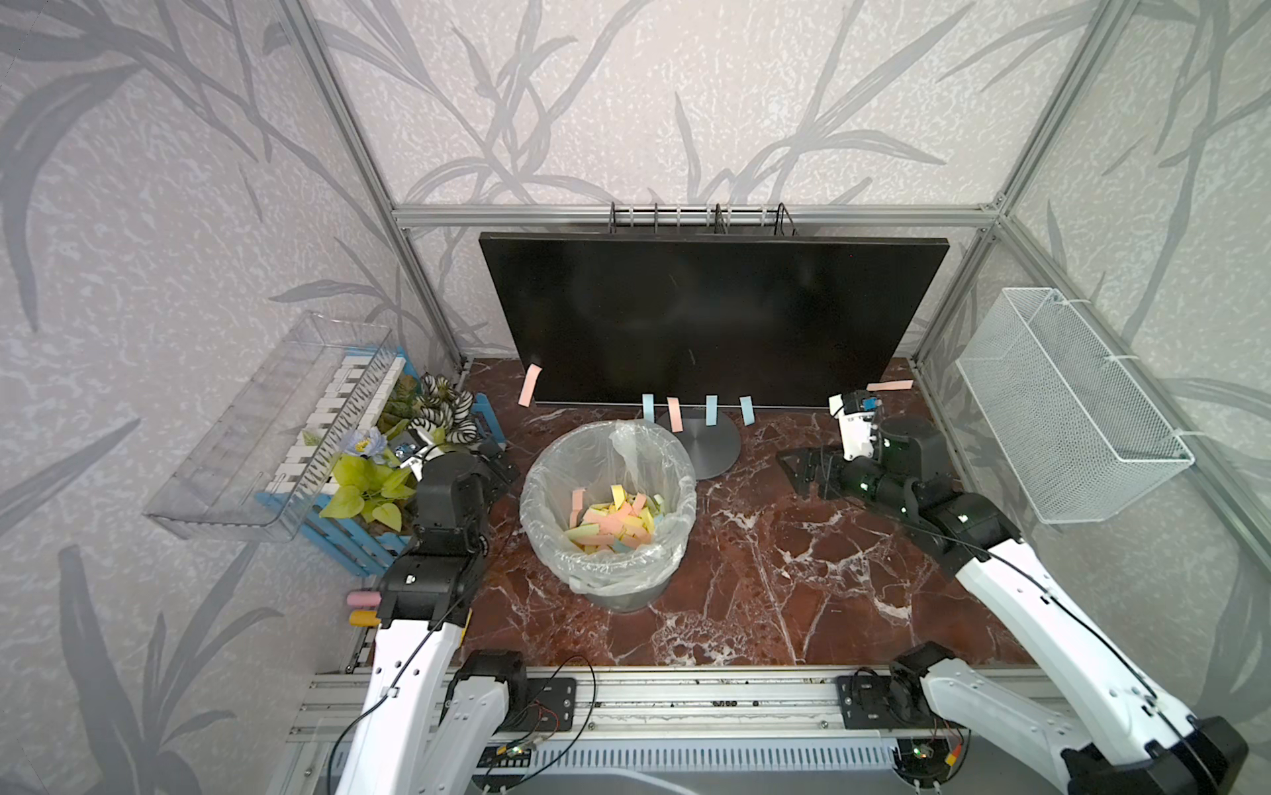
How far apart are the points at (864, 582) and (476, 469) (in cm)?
70.8
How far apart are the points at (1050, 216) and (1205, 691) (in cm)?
73.8
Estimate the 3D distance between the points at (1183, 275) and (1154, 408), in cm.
18.1
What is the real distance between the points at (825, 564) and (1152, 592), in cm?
44.7
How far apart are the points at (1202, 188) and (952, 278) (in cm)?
47.5
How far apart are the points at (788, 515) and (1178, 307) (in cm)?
65.0
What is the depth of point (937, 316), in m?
1.165
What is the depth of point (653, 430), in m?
0.757
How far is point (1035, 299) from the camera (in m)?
0.824
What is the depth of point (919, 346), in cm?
124.8
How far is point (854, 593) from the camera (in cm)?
86.6
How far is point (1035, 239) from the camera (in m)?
0.901
